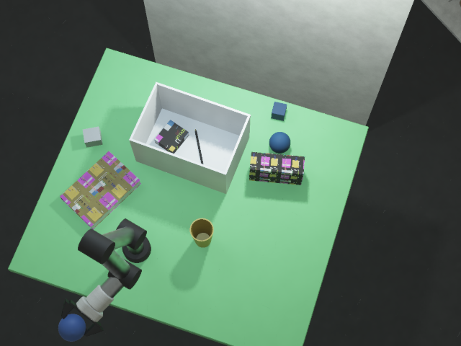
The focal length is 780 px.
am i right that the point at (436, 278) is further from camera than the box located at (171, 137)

Yep.

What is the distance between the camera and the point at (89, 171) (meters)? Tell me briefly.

2.38 m from the camera.

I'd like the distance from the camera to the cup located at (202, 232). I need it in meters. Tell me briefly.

2.34 m or so.

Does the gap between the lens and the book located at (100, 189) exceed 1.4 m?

Yep.

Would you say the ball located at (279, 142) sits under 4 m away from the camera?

Yep.

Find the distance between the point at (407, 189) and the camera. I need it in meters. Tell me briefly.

Maybe 3.18 m.

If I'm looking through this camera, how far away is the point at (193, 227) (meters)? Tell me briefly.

Close to 2.26 m.

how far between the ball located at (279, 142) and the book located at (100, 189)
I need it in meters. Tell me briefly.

About 0.56 m, straight-line.

